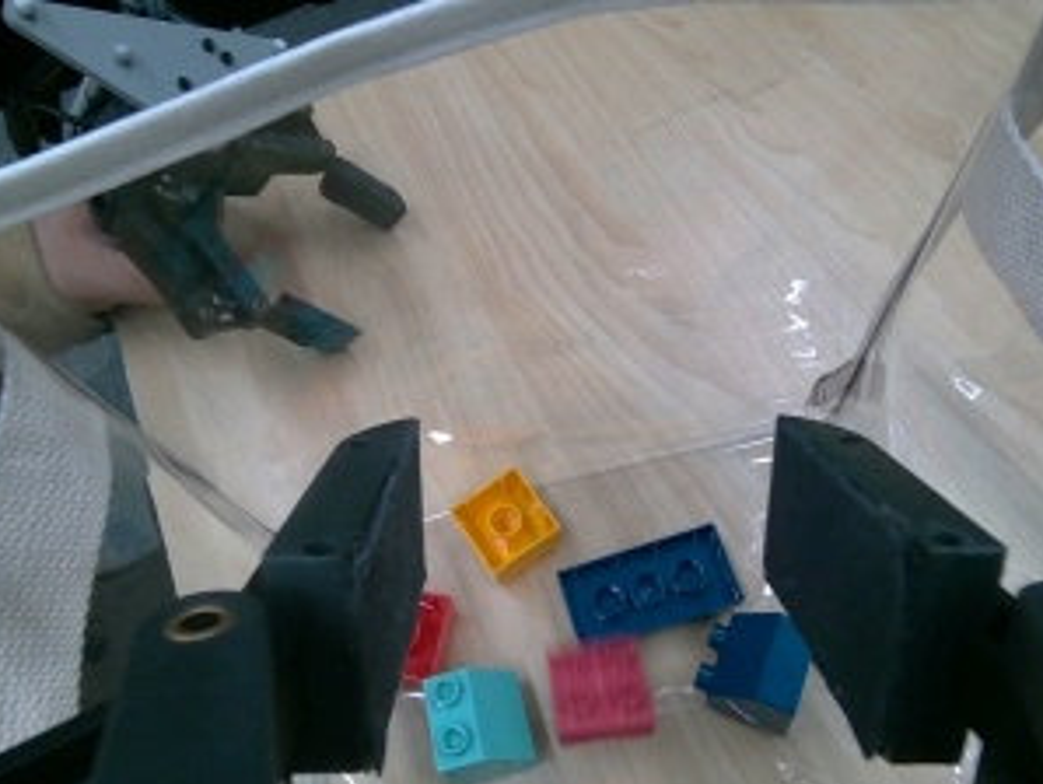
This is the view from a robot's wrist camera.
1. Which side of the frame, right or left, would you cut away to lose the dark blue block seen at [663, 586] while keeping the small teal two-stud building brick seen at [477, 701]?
right
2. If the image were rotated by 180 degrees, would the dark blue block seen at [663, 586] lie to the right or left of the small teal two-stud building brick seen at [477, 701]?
left
